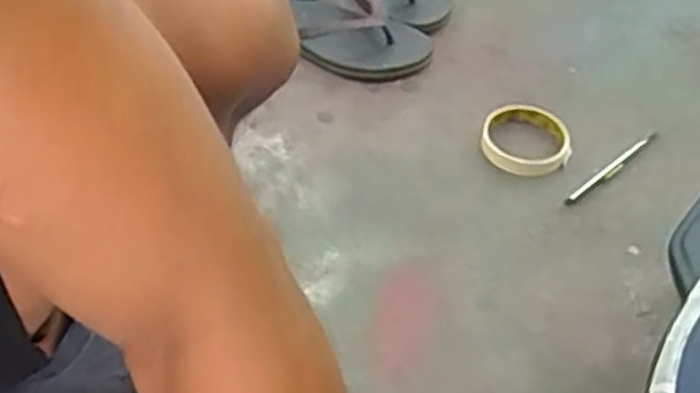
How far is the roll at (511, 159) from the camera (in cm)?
86.5
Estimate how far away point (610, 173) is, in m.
0.841
